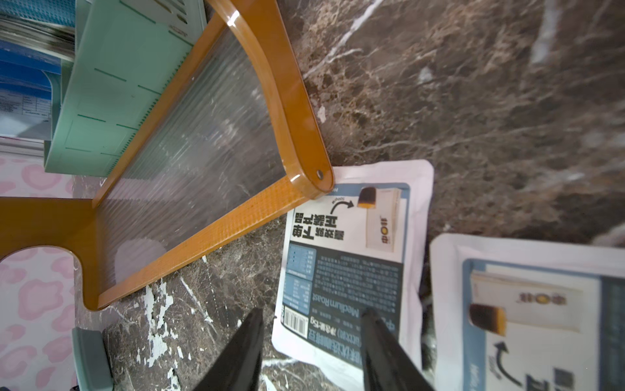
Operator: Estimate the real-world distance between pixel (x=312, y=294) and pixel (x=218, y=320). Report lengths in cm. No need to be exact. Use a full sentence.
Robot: From pixel (x=312, y=294) to pixel (x=218, y=320) it is 13 cm.
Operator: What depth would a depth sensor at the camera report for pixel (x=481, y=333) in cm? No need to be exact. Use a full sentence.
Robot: The distance from the camera to pixel (x=481, y=333) is 10 cm.
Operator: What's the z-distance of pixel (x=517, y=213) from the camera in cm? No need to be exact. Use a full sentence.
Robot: In camera coordinates, pixel (x=517, y=213) has a depth of 10 cm.
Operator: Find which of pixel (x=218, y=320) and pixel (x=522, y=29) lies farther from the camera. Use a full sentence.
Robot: Between pixel (x=522, y=29) and pixel (x=218, y=320), the one that lies farther from the camera is pixel (x=218, y=320).
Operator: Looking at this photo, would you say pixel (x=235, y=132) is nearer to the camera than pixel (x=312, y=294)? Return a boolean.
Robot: false
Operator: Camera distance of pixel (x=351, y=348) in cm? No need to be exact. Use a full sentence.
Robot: The camera sees pixel (x=351, y=348) at a depth of 13 cm.
